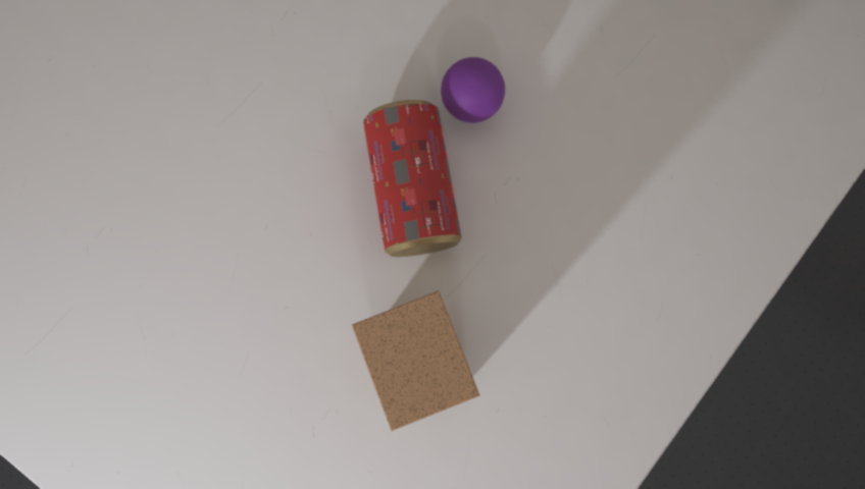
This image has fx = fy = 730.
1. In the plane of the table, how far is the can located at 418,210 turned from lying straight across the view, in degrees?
80
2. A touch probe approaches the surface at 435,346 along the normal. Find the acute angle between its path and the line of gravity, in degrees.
0
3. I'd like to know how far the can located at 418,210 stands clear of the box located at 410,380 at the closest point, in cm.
4.7
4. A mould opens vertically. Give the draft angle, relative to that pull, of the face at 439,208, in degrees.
57
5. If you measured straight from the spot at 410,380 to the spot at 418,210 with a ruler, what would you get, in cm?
17.0
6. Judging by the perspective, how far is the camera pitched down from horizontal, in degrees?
82
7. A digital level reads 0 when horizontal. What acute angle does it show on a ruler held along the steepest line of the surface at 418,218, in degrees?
1
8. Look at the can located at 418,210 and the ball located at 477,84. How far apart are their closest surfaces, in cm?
0.8
